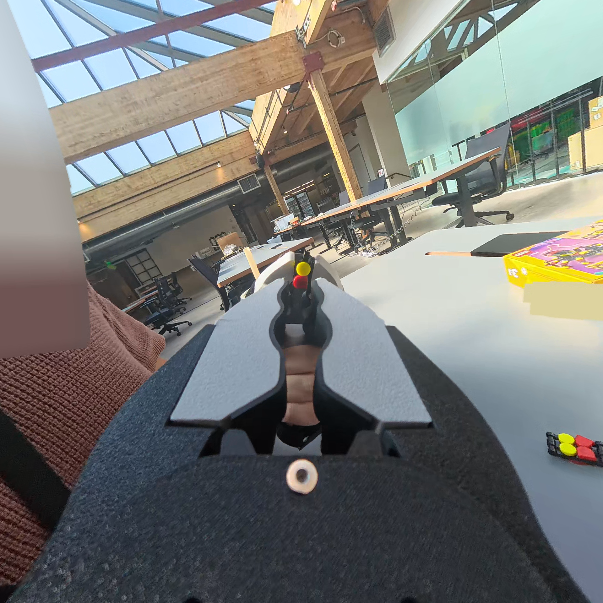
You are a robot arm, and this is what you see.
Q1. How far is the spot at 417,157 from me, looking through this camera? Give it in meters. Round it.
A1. 4.8

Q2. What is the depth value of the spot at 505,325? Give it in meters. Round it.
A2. 0.3

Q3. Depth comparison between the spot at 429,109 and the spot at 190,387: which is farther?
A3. spot at 429,109

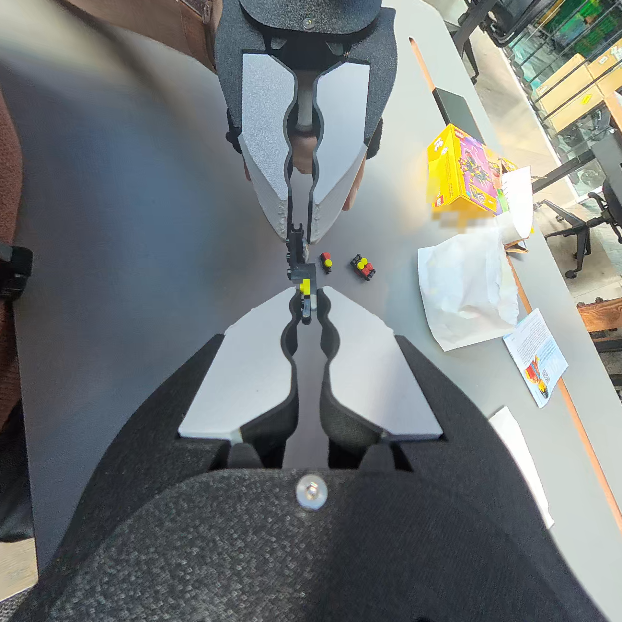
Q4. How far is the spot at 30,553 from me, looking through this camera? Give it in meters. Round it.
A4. 0.6

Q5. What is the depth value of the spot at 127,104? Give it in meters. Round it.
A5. 0.2

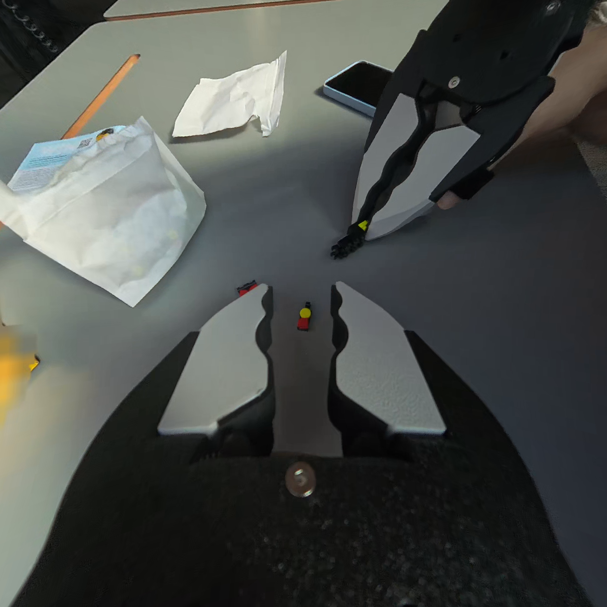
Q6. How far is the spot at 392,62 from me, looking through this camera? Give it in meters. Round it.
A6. 0.3

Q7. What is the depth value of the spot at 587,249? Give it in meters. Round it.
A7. 0.2

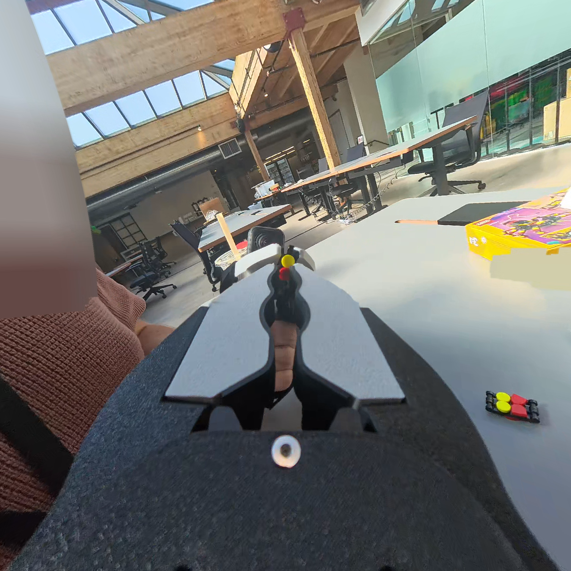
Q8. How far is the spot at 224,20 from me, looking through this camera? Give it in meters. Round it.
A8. 3.5

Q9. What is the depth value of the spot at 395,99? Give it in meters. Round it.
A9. 4.3

